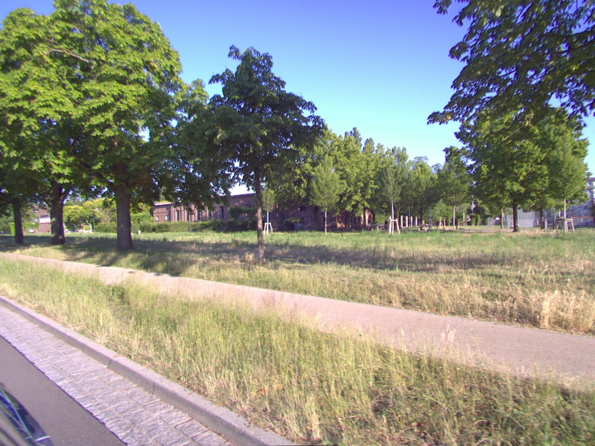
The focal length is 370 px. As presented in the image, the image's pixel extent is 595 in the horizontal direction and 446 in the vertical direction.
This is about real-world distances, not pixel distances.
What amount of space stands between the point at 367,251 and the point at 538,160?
22.7 meters

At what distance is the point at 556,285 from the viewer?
215 inches

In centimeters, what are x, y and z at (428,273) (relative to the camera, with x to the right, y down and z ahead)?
(245, 92, 687)

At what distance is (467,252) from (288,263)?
627 cm

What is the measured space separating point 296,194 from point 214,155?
33191 mm

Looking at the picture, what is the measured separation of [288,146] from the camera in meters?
10.1

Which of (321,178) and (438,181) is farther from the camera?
(438,181)

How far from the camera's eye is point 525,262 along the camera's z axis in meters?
8.53

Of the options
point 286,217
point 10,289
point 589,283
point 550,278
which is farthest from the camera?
point 286,217

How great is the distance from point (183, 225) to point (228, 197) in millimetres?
47618

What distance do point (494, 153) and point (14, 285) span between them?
28.5 meters

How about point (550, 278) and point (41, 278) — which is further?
point (41, 278)

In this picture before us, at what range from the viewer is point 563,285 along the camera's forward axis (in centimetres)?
524

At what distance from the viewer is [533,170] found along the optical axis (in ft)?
85.6

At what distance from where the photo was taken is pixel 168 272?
985cm

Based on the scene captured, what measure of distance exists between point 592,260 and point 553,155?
20.7m

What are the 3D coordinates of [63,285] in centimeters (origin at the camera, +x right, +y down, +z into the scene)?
(-490, 127, 789)

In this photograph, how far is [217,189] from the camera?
18.6 meters

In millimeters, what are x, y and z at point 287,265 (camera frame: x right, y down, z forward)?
(-213, 911, 8227)

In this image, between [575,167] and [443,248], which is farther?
[575,167]

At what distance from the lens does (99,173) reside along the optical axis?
17688 millimetres

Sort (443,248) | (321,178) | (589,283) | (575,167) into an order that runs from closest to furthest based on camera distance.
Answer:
(589,283) → (443,248) → (575,167) → (321,178)

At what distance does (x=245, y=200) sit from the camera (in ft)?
231
